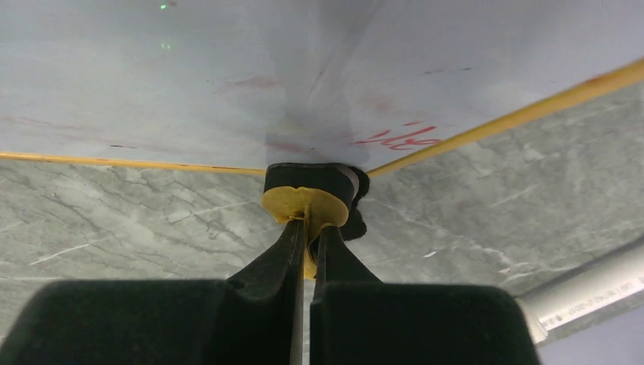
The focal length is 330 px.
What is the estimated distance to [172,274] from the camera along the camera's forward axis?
181mm

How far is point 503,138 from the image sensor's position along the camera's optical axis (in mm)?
162

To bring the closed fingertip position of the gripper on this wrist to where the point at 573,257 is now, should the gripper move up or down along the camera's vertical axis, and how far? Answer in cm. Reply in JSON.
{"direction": "down", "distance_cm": 4.0}

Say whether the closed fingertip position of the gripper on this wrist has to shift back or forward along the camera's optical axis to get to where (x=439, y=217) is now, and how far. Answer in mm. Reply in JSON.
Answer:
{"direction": "forward", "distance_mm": 42}

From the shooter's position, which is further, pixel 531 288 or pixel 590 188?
pixel 531 288

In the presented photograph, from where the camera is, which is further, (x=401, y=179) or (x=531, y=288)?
(x=531, y=288)

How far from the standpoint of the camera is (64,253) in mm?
158

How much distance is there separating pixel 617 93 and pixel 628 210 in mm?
110

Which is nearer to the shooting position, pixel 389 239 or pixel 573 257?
pixel 389 239

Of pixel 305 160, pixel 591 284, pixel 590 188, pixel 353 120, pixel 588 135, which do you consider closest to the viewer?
pixel 353 120

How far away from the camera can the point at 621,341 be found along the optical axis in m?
0.361

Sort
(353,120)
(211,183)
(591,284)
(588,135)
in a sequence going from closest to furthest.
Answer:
(353,120) → (211,183) → (588,135) → (591,284)

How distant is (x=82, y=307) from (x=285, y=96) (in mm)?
59

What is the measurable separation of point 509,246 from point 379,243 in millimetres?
98

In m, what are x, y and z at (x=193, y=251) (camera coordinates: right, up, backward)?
(-0.071, -0.037, -0.173)

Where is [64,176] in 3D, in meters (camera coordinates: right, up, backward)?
(-0.108, 0.002, -0.133)

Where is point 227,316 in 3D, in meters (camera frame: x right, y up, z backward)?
(-0.011, -0.014, -0.035)

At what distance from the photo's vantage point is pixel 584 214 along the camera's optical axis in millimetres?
216

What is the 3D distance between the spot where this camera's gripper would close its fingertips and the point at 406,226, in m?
0.067

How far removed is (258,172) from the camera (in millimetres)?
145

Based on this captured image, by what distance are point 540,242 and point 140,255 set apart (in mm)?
251

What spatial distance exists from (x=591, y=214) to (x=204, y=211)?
0.242 metres

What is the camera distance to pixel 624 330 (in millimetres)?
365

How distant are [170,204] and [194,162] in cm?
3.4

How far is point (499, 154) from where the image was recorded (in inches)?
6.63

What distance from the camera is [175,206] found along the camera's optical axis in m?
0.153

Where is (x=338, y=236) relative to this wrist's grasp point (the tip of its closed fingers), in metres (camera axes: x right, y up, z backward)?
(0.009, 0.000, 0.038)
